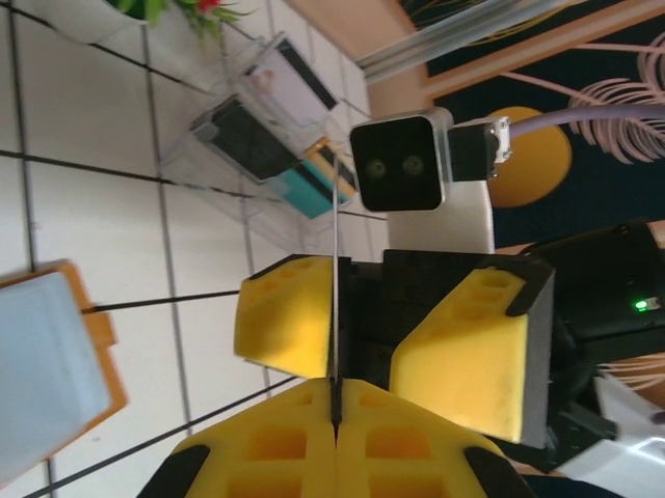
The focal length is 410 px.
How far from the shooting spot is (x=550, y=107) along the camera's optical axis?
0.695 meters

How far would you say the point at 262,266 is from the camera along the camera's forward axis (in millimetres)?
436

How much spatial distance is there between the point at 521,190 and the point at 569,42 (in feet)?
0.838

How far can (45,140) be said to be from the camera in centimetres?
26.7

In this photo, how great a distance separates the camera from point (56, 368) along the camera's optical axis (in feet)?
0.765

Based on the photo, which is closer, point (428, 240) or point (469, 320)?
point (469, 320)

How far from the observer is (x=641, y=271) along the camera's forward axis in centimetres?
19.6

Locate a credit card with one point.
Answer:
[336, 302]

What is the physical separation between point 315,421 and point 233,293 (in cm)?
33.7

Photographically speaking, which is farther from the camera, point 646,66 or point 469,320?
point 646,66

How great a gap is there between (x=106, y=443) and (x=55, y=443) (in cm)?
4.4

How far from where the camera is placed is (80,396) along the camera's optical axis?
241mm

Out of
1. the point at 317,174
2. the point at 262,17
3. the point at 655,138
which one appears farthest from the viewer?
the point at 655,138

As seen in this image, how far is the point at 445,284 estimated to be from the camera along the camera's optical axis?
18.0 cm

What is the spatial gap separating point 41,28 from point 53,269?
0.166m

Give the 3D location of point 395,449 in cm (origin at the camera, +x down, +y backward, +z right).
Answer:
(3.5, -7.3, 1.2)

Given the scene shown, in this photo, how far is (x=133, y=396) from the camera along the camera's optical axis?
0.948 ft

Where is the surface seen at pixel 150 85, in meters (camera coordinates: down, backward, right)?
(-0.142, -0.349, -0.154)
